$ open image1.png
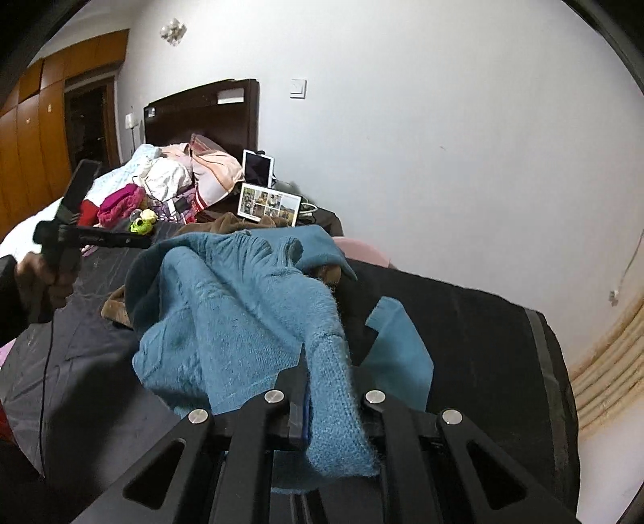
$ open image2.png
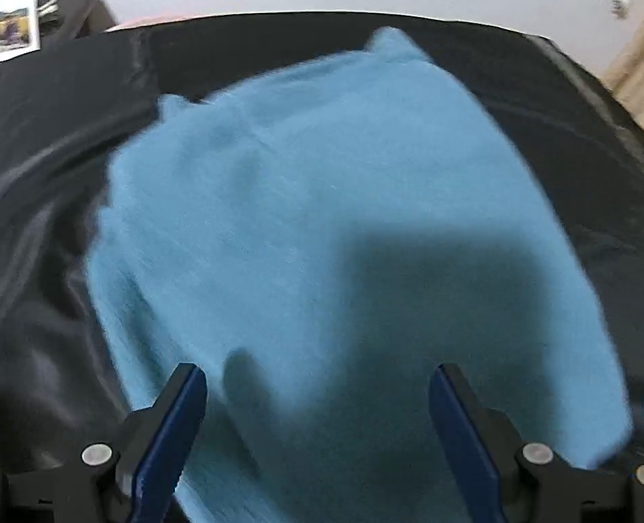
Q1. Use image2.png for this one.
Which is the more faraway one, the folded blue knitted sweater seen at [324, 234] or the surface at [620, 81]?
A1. Looks like the surface at [620, 81].

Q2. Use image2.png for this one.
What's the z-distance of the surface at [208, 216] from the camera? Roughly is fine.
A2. Depth: 17 cm.

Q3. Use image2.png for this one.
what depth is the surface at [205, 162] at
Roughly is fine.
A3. It's about 18 cm away.

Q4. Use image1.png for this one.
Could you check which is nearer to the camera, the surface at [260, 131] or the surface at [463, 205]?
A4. Should be the surface at [463, 205].

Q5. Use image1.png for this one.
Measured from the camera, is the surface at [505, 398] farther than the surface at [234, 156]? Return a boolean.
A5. false

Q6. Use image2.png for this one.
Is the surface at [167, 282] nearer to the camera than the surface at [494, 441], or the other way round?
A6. The surface at [494, 441] is closer to the camera.

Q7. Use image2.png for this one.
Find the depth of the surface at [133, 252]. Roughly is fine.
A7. 16 cm or so.

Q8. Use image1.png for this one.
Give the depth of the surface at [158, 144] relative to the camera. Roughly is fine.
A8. Around 131 cm.

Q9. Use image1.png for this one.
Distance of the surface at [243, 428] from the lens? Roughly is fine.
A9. The camera is 6 cm from the surface at [243, 428].

